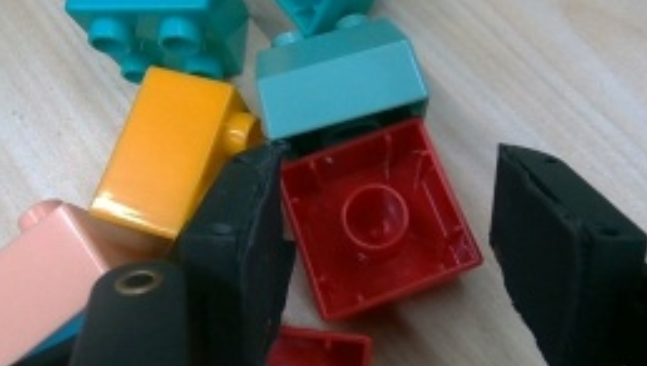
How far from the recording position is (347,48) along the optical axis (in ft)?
0.354

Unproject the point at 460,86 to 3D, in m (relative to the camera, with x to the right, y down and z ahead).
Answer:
(0.034, -0.024, 0.135)

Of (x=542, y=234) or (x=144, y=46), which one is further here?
(x=144, y=46)

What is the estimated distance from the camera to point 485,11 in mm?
140

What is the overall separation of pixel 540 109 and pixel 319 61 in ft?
0.196

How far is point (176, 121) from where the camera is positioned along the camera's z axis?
106 mm

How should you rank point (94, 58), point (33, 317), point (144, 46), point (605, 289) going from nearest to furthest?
point (605, 289)
point (33, 317)
point (144, 46)
point (94, 58)

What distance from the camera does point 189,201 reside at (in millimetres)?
102

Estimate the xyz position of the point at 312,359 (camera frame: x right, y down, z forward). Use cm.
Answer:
(-0.2, 3.3, 10.5)

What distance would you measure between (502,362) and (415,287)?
3.2cm

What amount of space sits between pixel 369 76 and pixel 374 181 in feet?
0.067

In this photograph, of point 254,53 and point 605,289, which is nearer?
point 605,289

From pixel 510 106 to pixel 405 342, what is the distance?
62 millimetres

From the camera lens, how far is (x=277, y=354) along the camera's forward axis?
100mm

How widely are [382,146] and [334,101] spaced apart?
14 millimetres

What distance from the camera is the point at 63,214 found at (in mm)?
102

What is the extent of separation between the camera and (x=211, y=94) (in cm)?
10.7

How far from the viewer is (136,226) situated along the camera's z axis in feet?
0.335

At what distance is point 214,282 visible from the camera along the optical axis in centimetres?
6.8

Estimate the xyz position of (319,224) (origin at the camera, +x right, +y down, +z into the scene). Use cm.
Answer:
(-0.1, 0.7, 9.9)

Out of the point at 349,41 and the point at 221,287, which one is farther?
the point at 349,41

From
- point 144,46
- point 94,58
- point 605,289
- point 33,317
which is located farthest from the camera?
point 94,58

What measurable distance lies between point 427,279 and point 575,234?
1.51 inches
